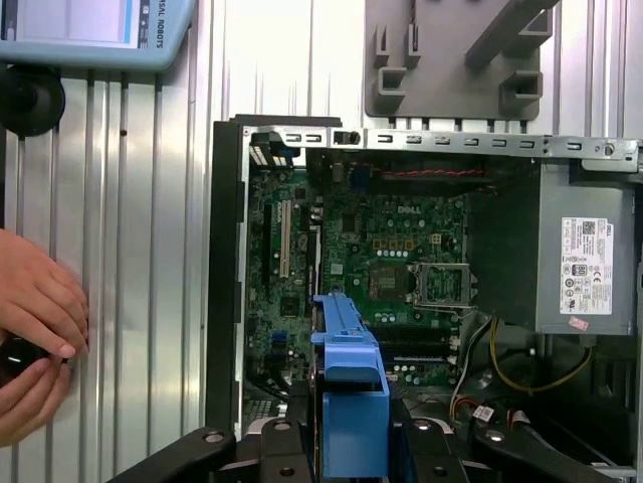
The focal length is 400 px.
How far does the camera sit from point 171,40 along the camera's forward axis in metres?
0.433

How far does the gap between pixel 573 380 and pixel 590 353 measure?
37mm

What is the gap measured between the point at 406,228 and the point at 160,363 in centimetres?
32.9

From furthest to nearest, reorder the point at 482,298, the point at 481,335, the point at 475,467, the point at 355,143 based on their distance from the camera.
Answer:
1. the point at 481,335
2. the point at 482,298
3. the point at 355,143
4. the point at 475,467

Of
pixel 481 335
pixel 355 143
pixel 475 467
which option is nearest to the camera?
pixel 475 467

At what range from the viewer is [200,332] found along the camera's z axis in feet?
1.548

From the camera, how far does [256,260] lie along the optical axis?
1.487 ft

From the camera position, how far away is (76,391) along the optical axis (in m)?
0.469

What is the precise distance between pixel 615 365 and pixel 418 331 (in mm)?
185

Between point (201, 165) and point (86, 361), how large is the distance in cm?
27.0

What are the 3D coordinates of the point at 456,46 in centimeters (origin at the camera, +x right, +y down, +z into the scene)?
(16.3, -23.6, 46.8)

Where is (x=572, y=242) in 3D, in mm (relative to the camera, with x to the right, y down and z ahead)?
(204, -3, 318)

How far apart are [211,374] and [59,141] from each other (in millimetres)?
361

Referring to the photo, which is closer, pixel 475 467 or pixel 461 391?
pixel 475 467

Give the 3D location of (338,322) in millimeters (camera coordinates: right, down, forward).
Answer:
(9, 34, 179)

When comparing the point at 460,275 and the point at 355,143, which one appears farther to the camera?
the point at 460,275

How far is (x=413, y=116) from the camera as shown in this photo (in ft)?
1.543

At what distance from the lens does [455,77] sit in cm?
47.0

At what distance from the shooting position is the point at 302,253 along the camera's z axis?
45.2 cm

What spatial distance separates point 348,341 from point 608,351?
1.014ft

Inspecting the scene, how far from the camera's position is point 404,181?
13.48 inches

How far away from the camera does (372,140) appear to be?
299 mm

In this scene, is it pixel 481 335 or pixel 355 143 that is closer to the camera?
pixel 355 143
